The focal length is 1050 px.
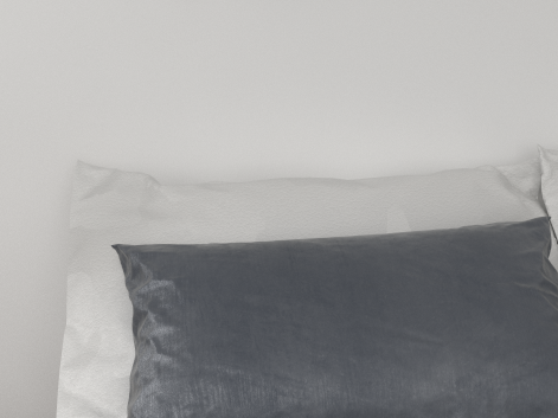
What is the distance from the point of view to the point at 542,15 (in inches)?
90.7

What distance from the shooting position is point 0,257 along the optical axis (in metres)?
2.26

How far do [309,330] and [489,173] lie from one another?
0.68m

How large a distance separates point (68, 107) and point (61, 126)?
0.04 metres

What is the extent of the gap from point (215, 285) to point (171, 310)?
9 cm

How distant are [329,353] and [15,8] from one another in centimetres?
107

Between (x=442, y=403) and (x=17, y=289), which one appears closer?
(x=442, y=403)

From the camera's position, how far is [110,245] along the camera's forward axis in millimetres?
2002

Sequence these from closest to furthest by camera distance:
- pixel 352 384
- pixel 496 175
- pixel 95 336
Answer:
pixel 352 384 < pixel 95 336 < pixel 496 175

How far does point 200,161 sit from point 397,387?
2.67 feet

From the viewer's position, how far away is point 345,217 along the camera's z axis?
2.01 meters

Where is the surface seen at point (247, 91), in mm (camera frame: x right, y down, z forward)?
(-70, -253, 2270)

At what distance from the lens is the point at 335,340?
1682 mm

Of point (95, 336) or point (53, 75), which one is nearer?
point (95, 336)

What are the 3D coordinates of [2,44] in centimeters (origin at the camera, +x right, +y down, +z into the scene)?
(-59, -35, 222)

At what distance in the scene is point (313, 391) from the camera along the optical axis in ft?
5.39

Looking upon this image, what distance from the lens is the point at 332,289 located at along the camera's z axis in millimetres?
1757

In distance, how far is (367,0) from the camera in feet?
7.46

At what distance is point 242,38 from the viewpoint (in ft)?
7.41

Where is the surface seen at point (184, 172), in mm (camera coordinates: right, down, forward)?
(-206, -80, 2276)

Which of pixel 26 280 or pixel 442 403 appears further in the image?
pixel 26 280

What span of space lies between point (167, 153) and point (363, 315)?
0.73m

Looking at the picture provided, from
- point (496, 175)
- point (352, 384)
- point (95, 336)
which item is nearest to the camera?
point (352, 384)
